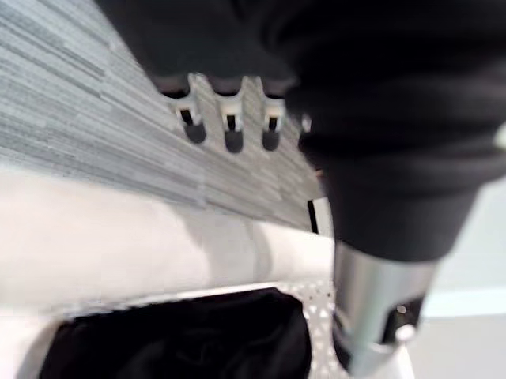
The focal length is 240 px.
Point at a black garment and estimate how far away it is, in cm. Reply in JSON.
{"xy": [106, 347], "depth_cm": 7.9}
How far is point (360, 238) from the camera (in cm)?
5.9
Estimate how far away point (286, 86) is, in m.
0.108
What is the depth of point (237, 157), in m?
1.075
